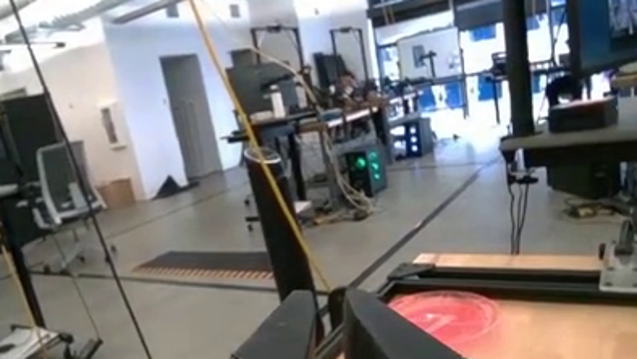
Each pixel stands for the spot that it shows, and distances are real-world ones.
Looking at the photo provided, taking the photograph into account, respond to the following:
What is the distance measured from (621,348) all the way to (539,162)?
0.681m

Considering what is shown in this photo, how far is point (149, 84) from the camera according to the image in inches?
258.20

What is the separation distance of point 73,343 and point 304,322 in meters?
3.525

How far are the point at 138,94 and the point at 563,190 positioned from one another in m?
4.890

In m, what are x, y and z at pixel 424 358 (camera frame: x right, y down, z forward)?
(0.015, 0.025, 0.072)

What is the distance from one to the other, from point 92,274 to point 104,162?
2238 mm

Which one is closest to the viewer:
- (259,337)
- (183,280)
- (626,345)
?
(259,337)

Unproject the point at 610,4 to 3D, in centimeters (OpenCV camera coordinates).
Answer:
(54.7, -32.7, 104.6)

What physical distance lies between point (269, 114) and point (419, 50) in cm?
197.2

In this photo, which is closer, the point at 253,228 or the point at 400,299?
the point at 400,299

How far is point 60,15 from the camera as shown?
19.483 ft

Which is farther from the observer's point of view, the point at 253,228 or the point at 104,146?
the point at 104,146

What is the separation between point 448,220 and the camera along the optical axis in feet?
13.644

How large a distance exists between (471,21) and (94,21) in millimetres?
4315

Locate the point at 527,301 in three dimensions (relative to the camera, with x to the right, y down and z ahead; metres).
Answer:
(0.287, 0.169, 0.724)

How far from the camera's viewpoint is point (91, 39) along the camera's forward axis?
20.506 ft

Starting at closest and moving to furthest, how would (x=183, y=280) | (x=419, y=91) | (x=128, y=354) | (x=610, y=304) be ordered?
(x=610, y=304)
(x=128, y=354)
(x=183, y=280)
(x=419, y=91)

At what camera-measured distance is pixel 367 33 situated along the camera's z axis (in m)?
6.223

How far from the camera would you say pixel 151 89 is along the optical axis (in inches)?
258.69

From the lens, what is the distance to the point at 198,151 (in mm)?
6890

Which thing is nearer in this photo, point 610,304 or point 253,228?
point 610,304

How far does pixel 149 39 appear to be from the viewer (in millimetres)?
6541

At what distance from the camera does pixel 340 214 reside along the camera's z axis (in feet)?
16.170
